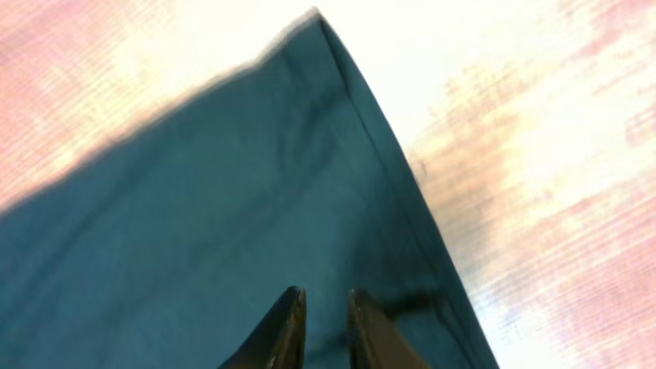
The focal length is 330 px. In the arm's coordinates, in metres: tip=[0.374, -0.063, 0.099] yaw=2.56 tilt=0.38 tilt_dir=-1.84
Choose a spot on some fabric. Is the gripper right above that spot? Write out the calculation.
Fabric: pixel (253, 200)
Going straight down, the gripper lands at: (347, 230)
Error right in the picture: about -0.060 m
Error up in the picture: about 0.016 m
Picture right, in the arm's axes = (cos(yaw), sin(yaw)) = (cos(2.56), sin(2.56)) = (-0.836, 0.549)
Picture up, in the arm's axes = (-sin(yaw), cos(yaw)) = (-0.549, -0.836)
Move = error right * picture right + error up * picture up = -0.060 * (-0.836, 0.549) + 0.016 * (-0.549, -0.836) = (0.041, -0.046) m
New position = tip + move = (0.374, -0.063) + (0.041, -0.046) = (0.415, -0.109) m
Distance to move = sqrt(0.041^2 + (-0.046)^2) = 0.062 m
Lined up (within 0.02 m)? 0.062 >= 0.02, so no
